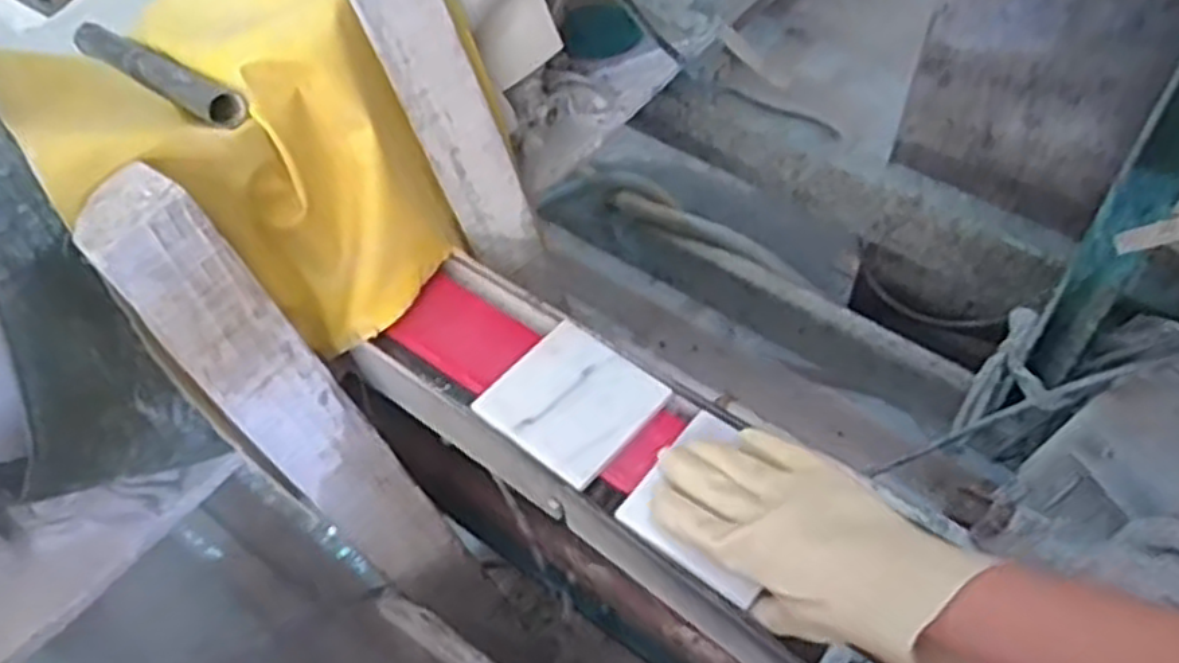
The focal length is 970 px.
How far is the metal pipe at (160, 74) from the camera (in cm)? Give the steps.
Edge pixels: (76, 29), (244, 120)
True span ≈ 14.1 cm
Apparent span = √((244 − 76)² + (120 − 29)²) = 191 px
Distance from the camera = focal length × true span ÷ apparent span = 970 × 14.1 ÷ 191 = 71.6 cm
